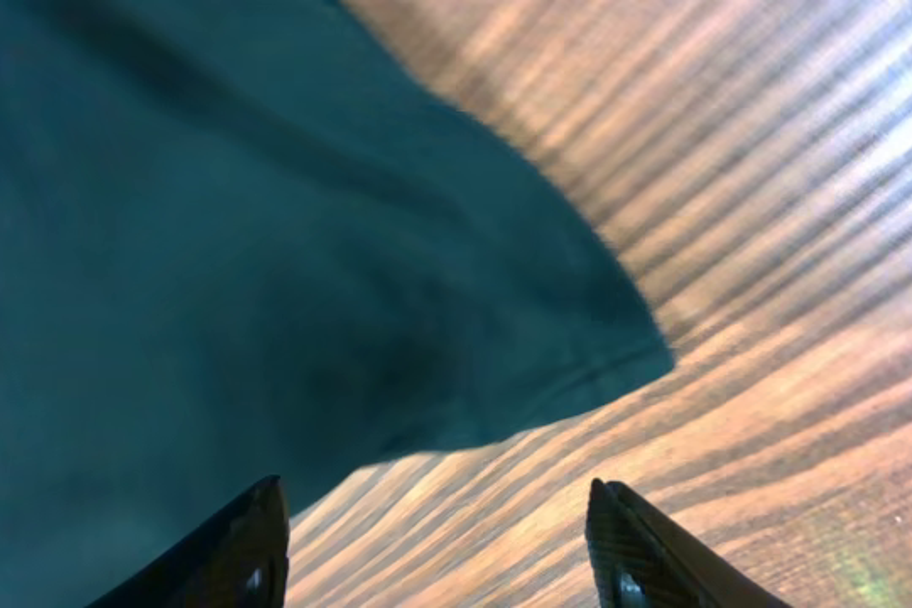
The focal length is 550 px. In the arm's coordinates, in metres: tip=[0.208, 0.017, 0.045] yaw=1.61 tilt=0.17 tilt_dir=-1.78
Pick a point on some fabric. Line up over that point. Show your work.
Fabric: at (262, 279)
Going straight down, the gripper lands at: (487, 353)
Offset right in the picture ≈ -0.062 m
Offset up in the picture ≈ 0.017 m
Picture right, in the arm's axes = (cos(yaw), sin(yaw)) = (cos(1.61), sin(1.61)) = (-0.039, 0.999)
Picture up, in the arm's axes = (-sin(yaw), cos(yaw)) = (-0.999, -0.039)
Move = offset right × picture right + offset up × picture up = -0.062 × (-0.039, 0.999) + 0.017 × (-0.999, -0.039) = (-0.015, -0.063) m
Target = tip + move = (0.208, 0.017) + (-0.015, -0.063) = (0.193, -0.046) m
Length of the move = √((-0.015)² + (-0.063)²) = 0.065 m
Lined up before moving (within 0.02 m)? 0.065 ≥ 0.02, so no
